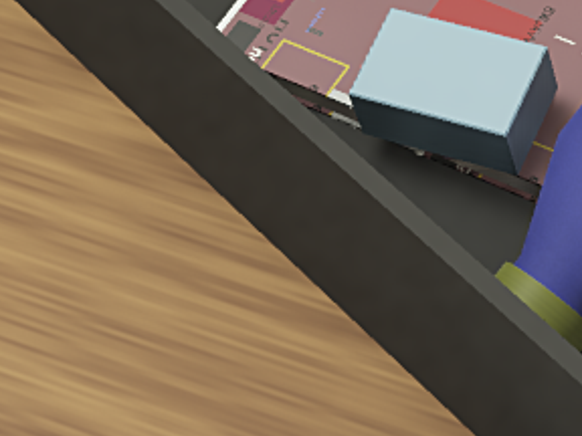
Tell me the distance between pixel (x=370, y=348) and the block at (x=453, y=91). ~0.074m
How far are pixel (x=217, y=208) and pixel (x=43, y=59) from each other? ~0.081m
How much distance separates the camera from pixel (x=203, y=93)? ~0.771m
